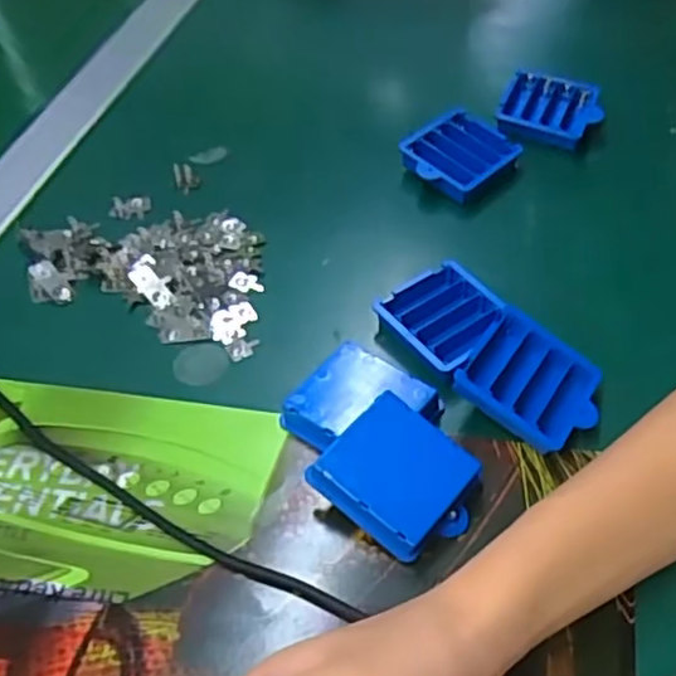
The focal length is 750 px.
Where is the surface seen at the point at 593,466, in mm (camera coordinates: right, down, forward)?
(117, 59, 324)

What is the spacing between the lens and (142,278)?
503 millimetres

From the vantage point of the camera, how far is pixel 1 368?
469mm

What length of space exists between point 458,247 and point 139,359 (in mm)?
211

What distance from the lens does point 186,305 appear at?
49.2 cm

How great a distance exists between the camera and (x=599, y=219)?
0.535 m

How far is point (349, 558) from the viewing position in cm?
37.3

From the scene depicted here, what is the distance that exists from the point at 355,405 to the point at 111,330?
0.526ft

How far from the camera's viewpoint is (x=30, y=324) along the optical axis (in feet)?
1.609

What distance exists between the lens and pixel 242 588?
1.209ft

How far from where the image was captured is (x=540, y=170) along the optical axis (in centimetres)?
56.2

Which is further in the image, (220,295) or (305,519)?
(220,295)

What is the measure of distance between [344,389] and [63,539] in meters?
0.155

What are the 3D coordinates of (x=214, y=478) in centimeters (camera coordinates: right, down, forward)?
(-6.1, 7.6, 41.1)

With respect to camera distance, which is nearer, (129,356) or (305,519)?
(305,519)

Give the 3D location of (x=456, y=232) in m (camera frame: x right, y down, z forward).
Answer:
(0.085, -0.071, 0.522)

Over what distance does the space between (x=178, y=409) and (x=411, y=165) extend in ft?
0.794

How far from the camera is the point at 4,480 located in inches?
16.67

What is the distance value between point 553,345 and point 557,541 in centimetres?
15.5

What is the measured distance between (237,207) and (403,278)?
0.434 feet
